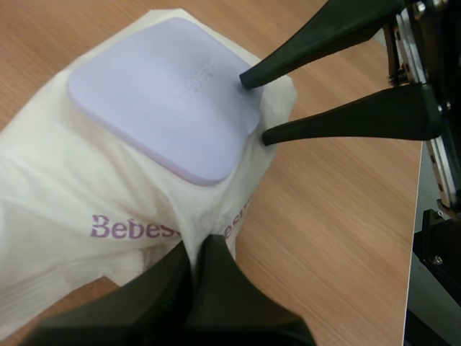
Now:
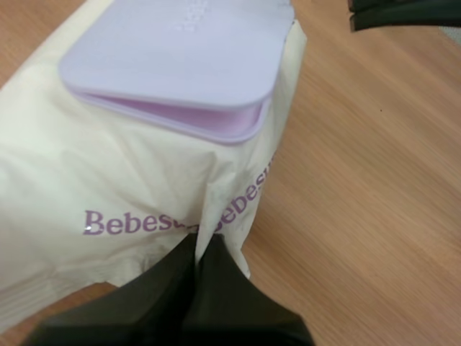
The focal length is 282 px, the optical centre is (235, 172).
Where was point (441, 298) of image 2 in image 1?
[386, 290]
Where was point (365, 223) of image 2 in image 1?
[321, 226]
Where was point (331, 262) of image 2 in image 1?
[290, 261]
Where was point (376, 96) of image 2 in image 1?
hidden
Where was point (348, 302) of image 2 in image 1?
[304, 296]
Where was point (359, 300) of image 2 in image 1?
[315, 294]
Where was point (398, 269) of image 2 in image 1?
[350, 265]
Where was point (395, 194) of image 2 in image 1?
[349, 199]
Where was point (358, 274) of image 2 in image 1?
[314, 271]
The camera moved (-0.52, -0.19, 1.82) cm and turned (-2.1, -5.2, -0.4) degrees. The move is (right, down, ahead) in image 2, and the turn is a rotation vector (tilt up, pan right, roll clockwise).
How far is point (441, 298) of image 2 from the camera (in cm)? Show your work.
In image 1: (386, 290)
Lens distortion: small
Corrected for the turn = (386, 290) rotated by (2.1, 5.2, 0.4) degrees = (417, 285)
Parallax in x = 417 − 441 = -24 px
Pixels from centre = 417 − 235 = 182 px
Depth = (focal length × move right − pixels from centre × move ahead) ÷ parallax = (282 × (-0.52) − 182 × 1.82) ÷ (-24) = (-146.64 − 331.24) ÷ (-24) = -477.88 ÷ (-24) = 19.9 cm
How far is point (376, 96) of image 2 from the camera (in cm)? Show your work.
In image 1: hidden, so can't triangulate
Estimated depth ≈ 30.2 cm
